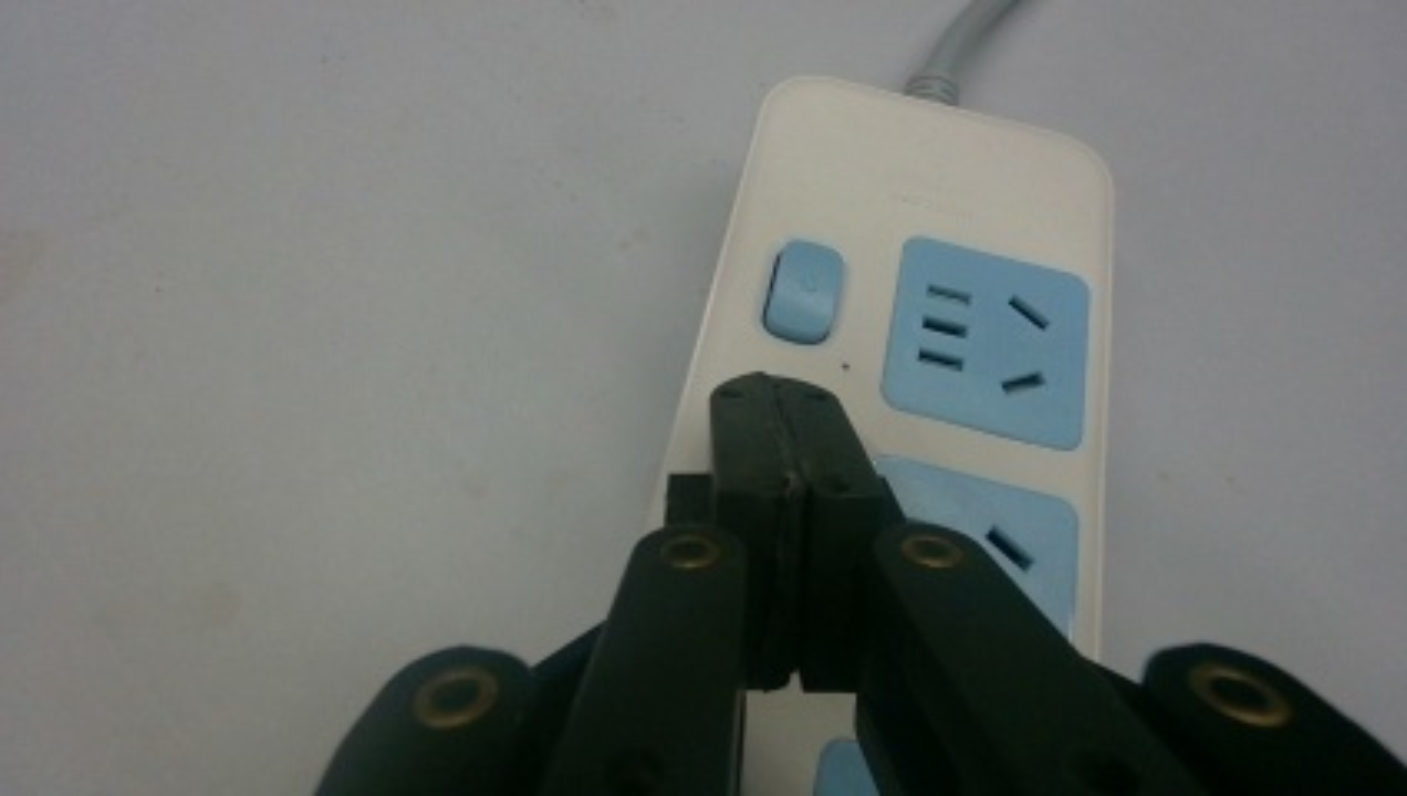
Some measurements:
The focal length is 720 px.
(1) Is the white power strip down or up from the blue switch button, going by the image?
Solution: Up.
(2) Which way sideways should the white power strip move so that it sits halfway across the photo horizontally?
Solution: Left.
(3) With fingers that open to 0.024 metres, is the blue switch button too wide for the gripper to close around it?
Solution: No.
